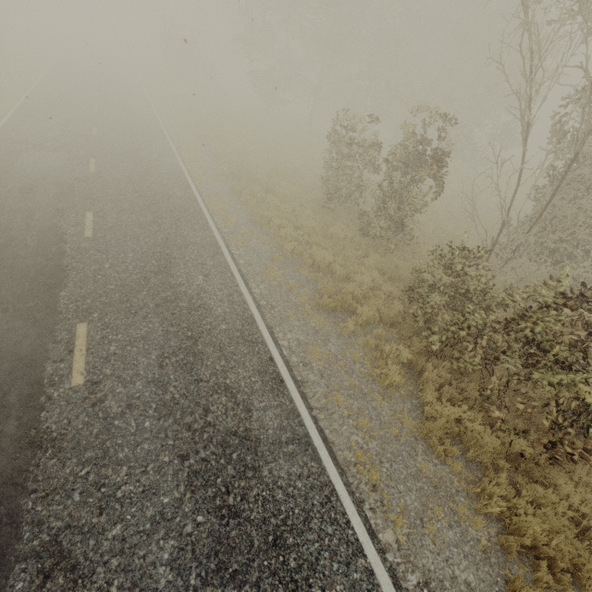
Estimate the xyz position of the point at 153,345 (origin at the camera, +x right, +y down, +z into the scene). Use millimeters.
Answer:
(-2889, 1001, 5984)

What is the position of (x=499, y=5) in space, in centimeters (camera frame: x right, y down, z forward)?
(1385, -1975, 2009)

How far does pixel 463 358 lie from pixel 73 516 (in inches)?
294

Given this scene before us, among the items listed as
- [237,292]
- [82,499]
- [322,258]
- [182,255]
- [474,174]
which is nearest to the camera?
[82,499]

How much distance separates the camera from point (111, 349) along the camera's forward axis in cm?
571

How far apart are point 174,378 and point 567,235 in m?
12.8

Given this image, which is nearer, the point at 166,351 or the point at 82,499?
the point at 82,499

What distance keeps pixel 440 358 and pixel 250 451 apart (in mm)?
5352

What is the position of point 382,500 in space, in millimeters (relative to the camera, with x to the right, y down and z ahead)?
(1434, 3396, 4906)

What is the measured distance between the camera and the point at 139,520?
3.86 meters

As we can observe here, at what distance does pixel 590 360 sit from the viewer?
17.3 ft

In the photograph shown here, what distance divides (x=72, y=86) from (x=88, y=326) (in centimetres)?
2567

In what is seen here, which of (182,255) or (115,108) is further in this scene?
(115,108)

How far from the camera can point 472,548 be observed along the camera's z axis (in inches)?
184

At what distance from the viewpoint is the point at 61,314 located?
609 cm

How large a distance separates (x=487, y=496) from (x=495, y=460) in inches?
47.8

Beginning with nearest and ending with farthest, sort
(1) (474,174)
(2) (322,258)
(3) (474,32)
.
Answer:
(2) (322,258) < (3) (474,32) < (1) (474,174)

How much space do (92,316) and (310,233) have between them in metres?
7.98

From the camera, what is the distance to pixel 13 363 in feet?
16.7

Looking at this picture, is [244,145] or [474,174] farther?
[474,174]

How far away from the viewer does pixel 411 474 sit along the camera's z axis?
211 inches

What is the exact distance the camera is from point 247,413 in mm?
5352
